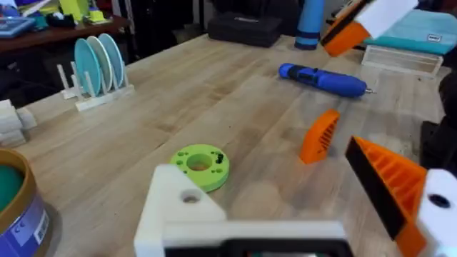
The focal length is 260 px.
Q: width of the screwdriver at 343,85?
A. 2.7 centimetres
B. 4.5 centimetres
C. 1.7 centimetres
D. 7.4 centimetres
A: B
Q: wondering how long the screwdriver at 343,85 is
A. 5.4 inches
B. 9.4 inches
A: B
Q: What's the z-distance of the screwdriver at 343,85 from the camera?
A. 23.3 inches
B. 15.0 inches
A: A
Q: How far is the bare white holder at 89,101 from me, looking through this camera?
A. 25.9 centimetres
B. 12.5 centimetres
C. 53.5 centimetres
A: C
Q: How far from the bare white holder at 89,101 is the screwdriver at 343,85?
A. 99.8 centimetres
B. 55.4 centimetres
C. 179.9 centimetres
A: B
